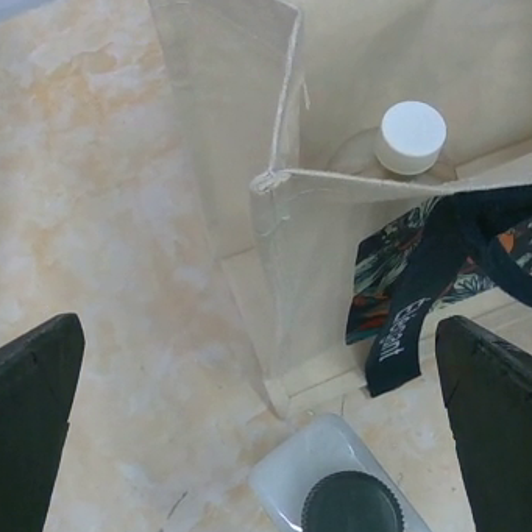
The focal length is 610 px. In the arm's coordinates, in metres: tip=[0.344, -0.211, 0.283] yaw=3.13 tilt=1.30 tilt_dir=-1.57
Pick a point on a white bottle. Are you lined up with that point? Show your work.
White bottle: pixel (351, 523)
Spot straight below the gripper: (277, 456)
Gap right in the image ≈ 0.028 m
Gap up in the image ≈ -0.042 m
Image right, in the arm's axes = (cos(yaw), sin(yaw)) = (cos(3.13), sin(3.13)) = (-1.000, 0.012)
Image up, in the arm's axes = (-sin(yaw), cos(yaw)) = (-0.012, -1.000)
Move = gap right × image right + gap up × image up = 0.028 × (-1.000, 0.012) + (-0.042) × (-0.012, -1.000) = (-0.027, 0.042) m
Goal = tip + move = (0.344, -0.211) + (-0.027, 0.042) = (0.317, -0.169) m
Distance to move = √((-0.027)² + 0.042²) = 0.050 m
Lined up (within 0.02 m)? 0.050 ≥ 0.02, so no
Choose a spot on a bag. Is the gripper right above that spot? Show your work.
Bag: pixel (451, 19)
Spot straight below the gripper: (277, 456)
Gap right in the image ≈ 0.111 m
Gap up in the image ≈ 0.243 m
Image right, in the arm's axes = (cos(yaw), sin(yaw)) = (cos(3.13), sin(3.13)) = (-1.000, 0.012)
Image up, in the arm's axes = (-sin(yaw), cos(yaw)) = (-0.012, -1.000)
Move = gap right × image right + gap up × image up = 0.111 × (-1.000, 0.012) + 0.243 × (-0.012, -1.000) = (-0.114, -0.242) m
Goal = tip + move = (0.344, -0.211) + (-0.114, -0.242) = (0.230, -0.453) m
Distance to move = √((-0.114)² + (-0.242)²) = 0.268 m
Lined up (within 0.02 m)? 0.268 ≥ 0.02, so no
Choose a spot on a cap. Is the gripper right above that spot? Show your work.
Cap: pixel (412, 133)
Spot straight below the gripper: (277, 456)
Gap right in the image ≈ 0.066 m
Gap up in the image ≈ 0.121 m
Image right, in the arm's axes = (cos(yaw), sin(yaw)) = (cos(3.13), sin(3.13)) = (-1.000, 0.012)
Image up, in the arm's axes = (-sin(yaw), cos(yaw)) = (-0.012, -1.000)
Move = gap right × image right + gap up × image up = 0.066 × (-1.000, 0.012) + 0.121 × (-0.012, -1.000) = (-0.067, -0.120) m
Goal = tip + move = (0.344, -0.211) + (-0.067, -0.120) = (0.277, -0.331) m
Distance to move = √((-0.067)² + (-0.120)²) = 0.137 m
Lined up (within 0.02 m)? 0.137 ≥ 0.02, so no
